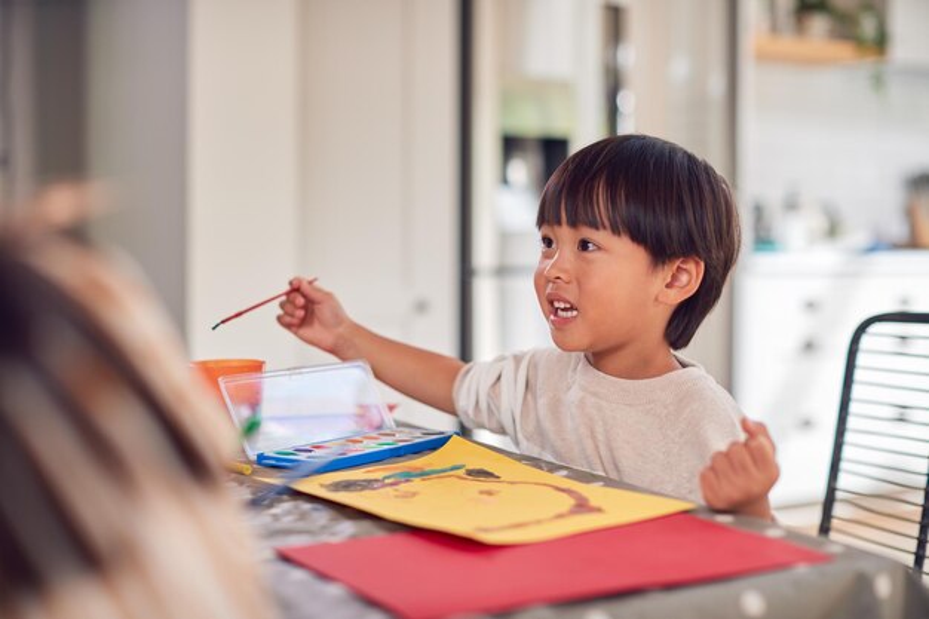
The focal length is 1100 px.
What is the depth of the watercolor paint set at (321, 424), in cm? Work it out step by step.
Opposite edges: (248, 459), (449, 432)
True span ≈ 21.4 cm
Span in the image = √((449 - 248)² + (459 - 432)²) = 203 px
Distance from the camera = focal length × true span / span in the image = 1100 × 21.4 / 203 = 116.0 cm
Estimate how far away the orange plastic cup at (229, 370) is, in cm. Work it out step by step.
Opposite edges: (192, 363), (265, 363)
True span ≈ 8.0 cm
Span in the image = 265 - 192 = 73 px
Distance from the camera = focal length × true span / span in the image = 1100 × 8.0 / 73 = 120.5 cm
